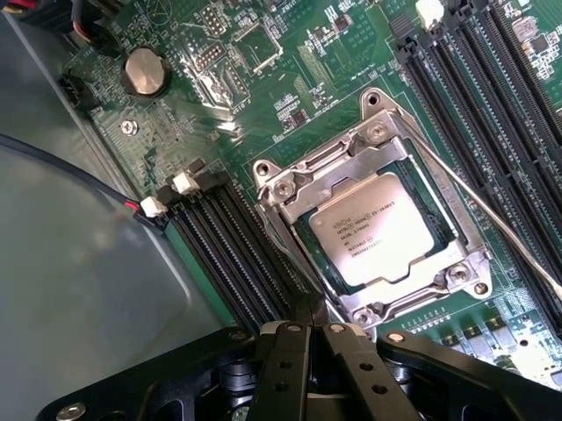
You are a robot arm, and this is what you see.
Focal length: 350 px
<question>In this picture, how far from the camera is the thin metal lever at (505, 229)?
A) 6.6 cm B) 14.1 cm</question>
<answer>B) 14.1 cm</answer>
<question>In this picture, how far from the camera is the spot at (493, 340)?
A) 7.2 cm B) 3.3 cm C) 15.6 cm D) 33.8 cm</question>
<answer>C) 15.6 cm</answer>
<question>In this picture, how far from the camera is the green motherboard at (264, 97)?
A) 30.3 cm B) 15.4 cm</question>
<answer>B) 15.4 cm</answer>
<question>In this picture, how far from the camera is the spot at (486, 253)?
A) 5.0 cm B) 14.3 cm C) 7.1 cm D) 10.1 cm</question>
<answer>B) 14.3 cm</answer>
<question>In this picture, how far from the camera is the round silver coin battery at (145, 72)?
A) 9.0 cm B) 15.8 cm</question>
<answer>B) 15.8 cm</answer>
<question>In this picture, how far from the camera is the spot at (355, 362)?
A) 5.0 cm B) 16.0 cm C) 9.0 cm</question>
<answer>C) 9.0 cm</answer>
